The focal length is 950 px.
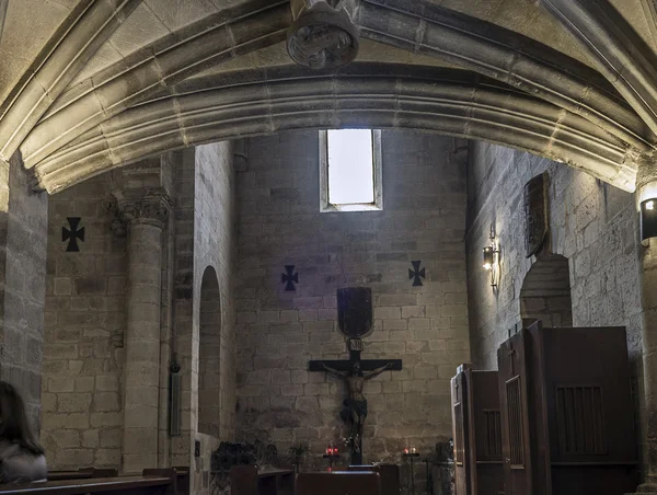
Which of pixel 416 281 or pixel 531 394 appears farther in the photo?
pixel 416 281

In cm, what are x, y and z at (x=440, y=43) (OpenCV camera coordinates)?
(77, -139, 650)

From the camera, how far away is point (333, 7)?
566cm

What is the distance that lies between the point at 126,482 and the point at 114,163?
11.0 feet

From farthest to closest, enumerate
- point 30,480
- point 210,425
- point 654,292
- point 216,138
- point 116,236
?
point 210,425
point 116,236
point 216,138
point 654,292
point 30,480

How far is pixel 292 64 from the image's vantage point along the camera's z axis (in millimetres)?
7281

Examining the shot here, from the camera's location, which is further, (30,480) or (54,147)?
(54,147)

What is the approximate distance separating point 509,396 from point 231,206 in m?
8.76

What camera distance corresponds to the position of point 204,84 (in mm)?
7281

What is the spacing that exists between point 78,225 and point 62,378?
1750mm

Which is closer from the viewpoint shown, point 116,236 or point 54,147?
point 54,147

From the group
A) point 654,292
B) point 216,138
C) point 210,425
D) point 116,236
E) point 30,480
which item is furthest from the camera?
point 210,425

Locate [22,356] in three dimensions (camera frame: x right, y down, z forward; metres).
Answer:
(-2.01, 0.72, 6.27)

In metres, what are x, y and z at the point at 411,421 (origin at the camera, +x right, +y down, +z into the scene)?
(1.26, 2.64, 14.52)

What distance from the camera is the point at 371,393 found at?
14.6 metres

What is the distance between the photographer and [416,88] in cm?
734

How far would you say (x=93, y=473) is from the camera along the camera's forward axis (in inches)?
232

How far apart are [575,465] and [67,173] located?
4.05 meters

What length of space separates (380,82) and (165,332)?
469 centimetres

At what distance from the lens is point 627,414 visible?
20.8 ft

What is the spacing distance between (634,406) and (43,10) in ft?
15.2

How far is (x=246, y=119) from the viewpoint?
744cm

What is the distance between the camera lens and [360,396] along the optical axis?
14383 mm
